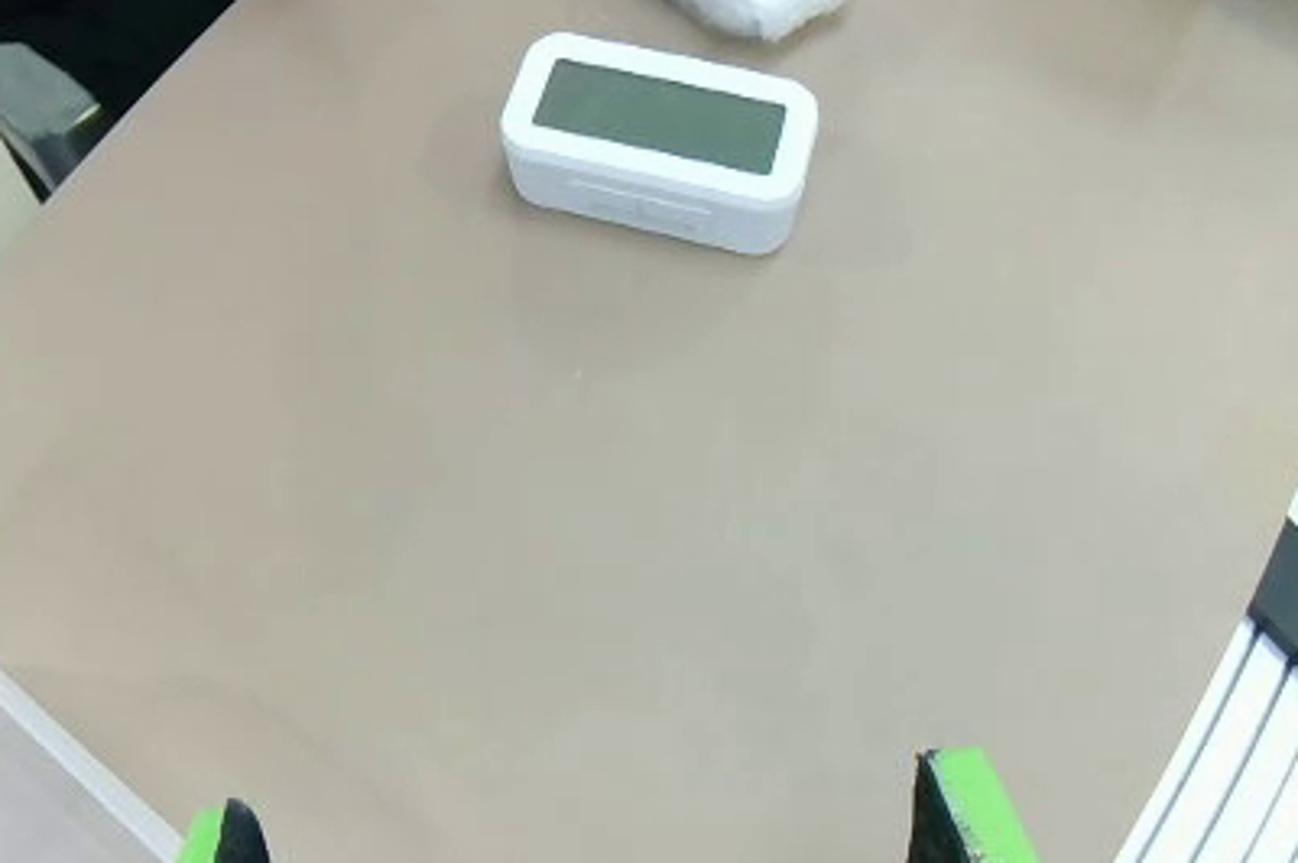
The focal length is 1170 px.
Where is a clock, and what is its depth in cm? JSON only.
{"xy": [660, 144], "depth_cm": 49.5}
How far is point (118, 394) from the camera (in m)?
0.532
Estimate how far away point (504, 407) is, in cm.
51.3
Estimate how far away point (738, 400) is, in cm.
50.4
